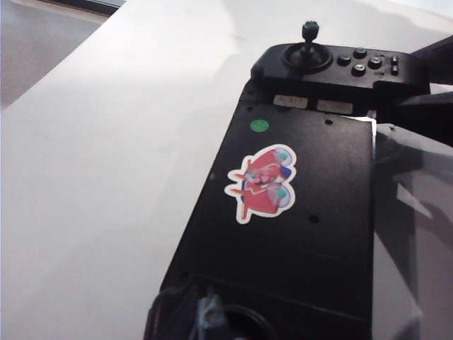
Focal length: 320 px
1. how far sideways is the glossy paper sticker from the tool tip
right: 23 millimeters
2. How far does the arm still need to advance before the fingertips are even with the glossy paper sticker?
66 millimeters
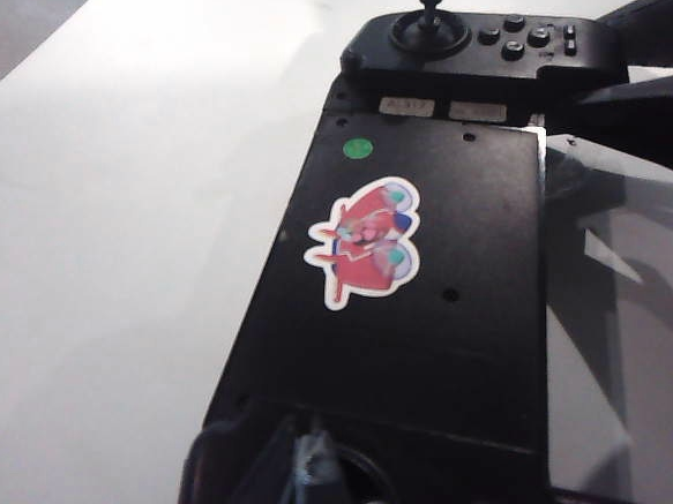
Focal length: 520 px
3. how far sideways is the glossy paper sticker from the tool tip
right: 14 millimeters
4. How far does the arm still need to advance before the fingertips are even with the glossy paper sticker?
66 millimeters
